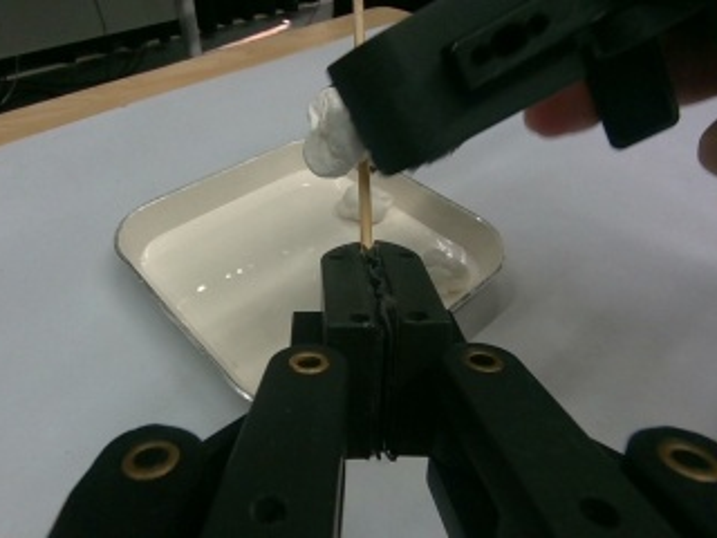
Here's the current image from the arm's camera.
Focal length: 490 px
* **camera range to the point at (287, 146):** 29 cm
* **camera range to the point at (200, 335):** 21 cm
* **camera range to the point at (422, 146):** 9 cm
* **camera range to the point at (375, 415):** 8 cm
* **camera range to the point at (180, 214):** 26 cm
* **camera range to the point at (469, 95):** 9 cm
